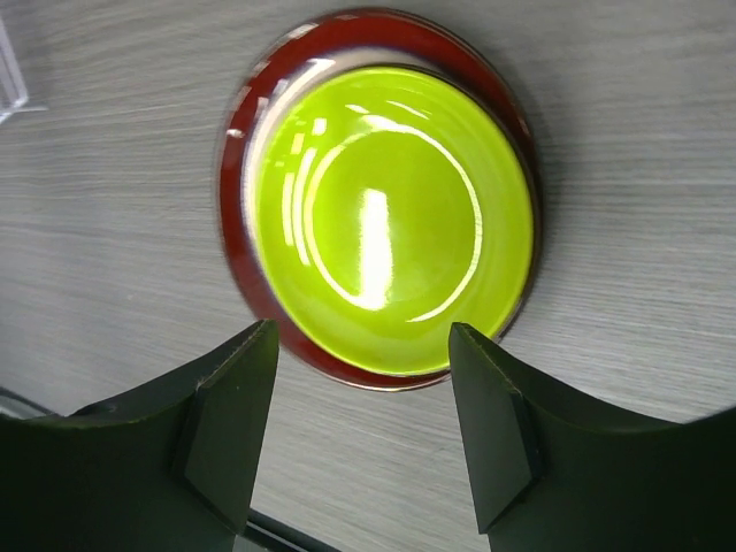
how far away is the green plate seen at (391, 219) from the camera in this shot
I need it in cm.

22.7

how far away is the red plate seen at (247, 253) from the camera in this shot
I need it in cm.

28.7

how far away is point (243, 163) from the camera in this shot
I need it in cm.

27.6

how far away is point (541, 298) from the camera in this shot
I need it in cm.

22.5

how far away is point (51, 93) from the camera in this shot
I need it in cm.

38.3

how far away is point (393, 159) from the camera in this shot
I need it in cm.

21.6

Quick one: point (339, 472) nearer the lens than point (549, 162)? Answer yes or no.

no

